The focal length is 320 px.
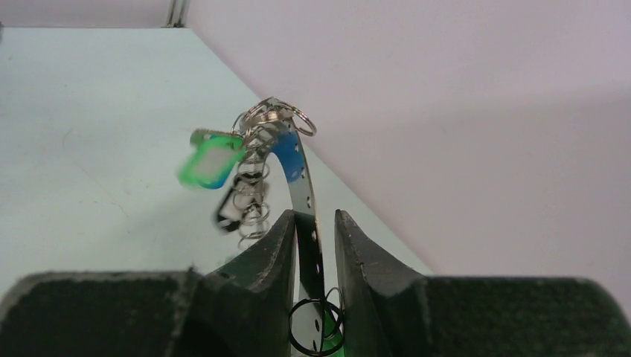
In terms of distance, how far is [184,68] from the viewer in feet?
2.19

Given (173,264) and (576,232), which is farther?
(576,232)

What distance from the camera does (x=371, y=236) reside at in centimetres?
63.4

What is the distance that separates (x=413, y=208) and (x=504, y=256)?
18.0 centimetres

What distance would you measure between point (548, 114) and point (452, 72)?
15.0 cm

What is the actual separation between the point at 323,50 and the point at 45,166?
18.87 inches

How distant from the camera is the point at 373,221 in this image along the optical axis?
66.3 cm

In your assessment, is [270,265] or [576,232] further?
[576,232]

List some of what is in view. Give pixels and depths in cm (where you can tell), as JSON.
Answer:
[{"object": "ring", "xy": [306, 129]}, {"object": "green tag", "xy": [210, 163], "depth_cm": 15.0}]

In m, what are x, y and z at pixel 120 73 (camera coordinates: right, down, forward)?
(-0.355, -0.191, 0.568)

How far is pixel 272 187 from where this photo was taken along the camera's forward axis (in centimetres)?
58.0

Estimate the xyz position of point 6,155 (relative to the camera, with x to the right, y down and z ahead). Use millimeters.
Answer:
(-381, -30, 388)

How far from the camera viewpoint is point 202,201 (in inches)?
19.28

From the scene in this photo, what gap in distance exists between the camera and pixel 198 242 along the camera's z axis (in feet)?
1.45

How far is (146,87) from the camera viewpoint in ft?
1.90

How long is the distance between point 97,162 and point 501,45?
0.60 meters

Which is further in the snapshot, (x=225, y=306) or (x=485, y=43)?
(x=485, y=43)

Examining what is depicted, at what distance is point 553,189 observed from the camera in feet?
1.62
